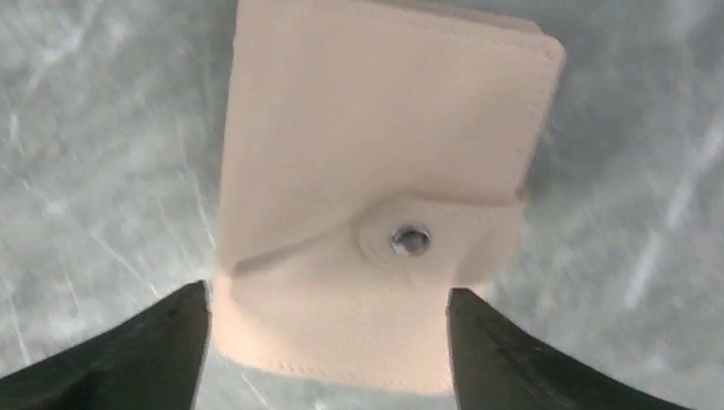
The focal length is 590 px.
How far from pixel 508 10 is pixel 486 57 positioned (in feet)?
0.075

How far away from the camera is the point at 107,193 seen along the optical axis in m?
0.170

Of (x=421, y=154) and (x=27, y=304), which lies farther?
(x=27, y=304)

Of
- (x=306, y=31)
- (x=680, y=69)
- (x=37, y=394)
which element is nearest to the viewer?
(x=37, y=394)

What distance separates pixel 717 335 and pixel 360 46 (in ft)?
0.491

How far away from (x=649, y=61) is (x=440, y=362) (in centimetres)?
9.9

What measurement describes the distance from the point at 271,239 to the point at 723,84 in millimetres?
127

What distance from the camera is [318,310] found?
160 millimetres

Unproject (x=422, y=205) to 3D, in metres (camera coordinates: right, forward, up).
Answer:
(0.015, 0.149, 0.000)

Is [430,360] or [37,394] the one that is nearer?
[37,394]

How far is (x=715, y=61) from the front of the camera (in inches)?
6.16

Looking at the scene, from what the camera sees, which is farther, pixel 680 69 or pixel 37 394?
pixel 680 69

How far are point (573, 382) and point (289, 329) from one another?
9.4 cm

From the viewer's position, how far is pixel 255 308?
0.160 metres

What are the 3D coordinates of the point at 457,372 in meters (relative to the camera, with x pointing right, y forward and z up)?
(0.022, 0.133, -0.038)

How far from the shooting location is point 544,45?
0.453ft

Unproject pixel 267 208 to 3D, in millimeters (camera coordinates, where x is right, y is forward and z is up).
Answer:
(-24, 150, -1)

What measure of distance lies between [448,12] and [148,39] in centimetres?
7.8

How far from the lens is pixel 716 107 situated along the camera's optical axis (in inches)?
6.34

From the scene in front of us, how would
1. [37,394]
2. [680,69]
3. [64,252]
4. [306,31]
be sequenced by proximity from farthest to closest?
[64,252] > [680,69] > [306,31] > [37,394]

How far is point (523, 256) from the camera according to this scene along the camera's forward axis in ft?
0.585

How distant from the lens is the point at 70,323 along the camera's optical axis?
18.7 centimetres

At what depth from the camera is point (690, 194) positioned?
0.561 feet
